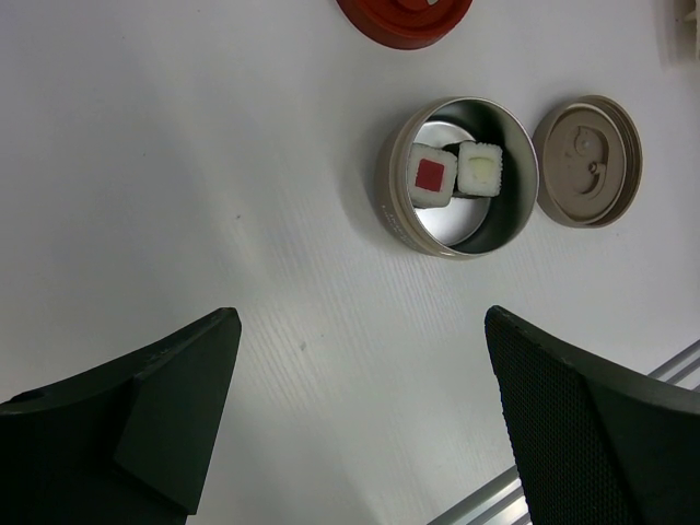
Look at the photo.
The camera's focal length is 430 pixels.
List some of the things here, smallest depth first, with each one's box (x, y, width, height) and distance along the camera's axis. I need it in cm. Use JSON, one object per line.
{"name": "sushi roll", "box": [407, 143, 50, 65], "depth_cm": 30.7}
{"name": "sushi roll", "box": [446, 141, 56, 56], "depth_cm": 32.2}
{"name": "round metal tin", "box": [375, 97, 163, 163], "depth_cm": 34.8}
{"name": "brown round lid", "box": [535, 96, 107, 132], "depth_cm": 38.8}

